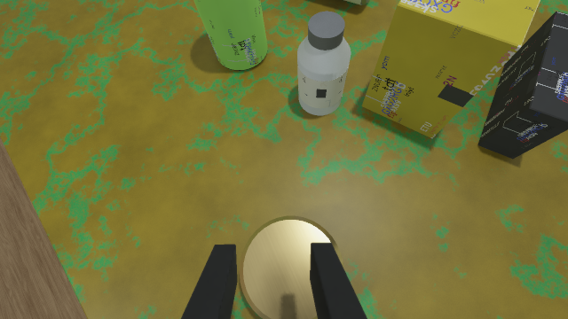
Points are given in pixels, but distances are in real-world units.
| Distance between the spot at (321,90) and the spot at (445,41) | 11 centimetres |
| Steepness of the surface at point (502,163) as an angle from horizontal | 0 degrees |
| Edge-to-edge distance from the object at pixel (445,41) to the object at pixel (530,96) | 4 centimetres |
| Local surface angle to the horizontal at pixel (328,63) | 60 degrees |
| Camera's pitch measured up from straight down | 22 degrees |
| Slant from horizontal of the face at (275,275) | 0 degrees |
